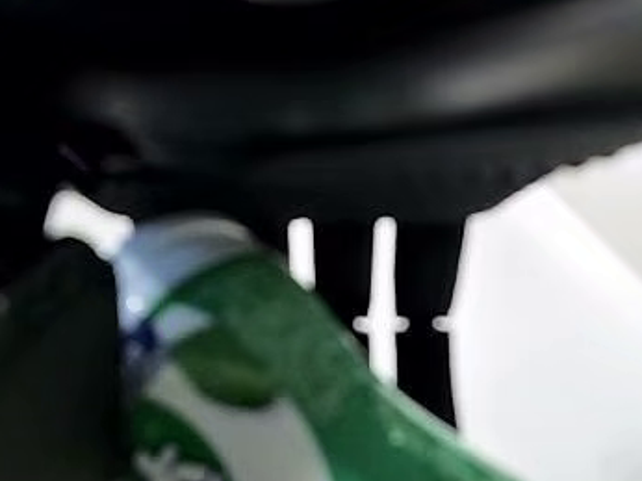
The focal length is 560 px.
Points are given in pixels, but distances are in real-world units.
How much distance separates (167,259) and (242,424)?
0.03 metres

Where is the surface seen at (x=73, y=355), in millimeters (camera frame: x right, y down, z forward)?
(-27, 13, 61)

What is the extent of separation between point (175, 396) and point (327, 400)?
0.02 meters

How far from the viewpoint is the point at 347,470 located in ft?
0.22

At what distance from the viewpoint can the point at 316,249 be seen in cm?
13.7

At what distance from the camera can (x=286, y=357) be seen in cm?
7.3

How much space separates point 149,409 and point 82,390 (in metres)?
0.01

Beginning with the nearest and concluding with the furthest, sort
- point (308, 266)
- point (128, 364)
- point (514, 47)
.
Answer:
point (514, 47)
point (128, 364)
point (308, 266)

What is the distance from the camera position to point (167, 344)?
0.245 ft

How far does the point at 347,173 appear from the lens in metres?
0.07

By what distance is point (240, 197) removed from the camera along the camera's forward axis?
7.1 cm

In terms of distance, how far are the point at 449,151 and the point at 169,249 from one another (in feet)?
0.14

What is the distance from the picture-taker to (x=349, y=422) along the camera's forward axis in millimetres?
70

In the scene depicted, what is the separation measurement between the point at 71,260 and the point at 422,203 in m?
0.04

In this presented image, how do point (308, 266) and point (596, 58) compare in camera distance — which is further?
point (308, 266)

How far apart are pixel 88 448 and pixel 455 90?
58 millimetres

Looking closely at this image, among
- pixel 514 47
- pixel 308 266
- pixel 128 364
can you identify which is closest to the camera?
pixel 514 47

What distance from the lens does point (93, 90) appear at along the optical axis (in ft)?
0.17

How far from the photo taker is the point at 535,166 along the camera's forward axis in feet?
0.21

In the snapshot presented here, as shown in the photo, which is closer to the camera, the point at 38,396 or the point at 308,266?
the point at 38,396

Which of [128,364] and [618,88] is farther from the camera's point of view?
[128,364]

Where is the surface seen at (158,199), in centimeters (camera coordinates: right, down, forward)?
(-2.0, -0.5, 7.2)

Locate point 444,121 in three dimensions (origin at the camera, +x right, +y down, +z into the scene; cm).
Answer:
(1.2, -1.1, 5.5)
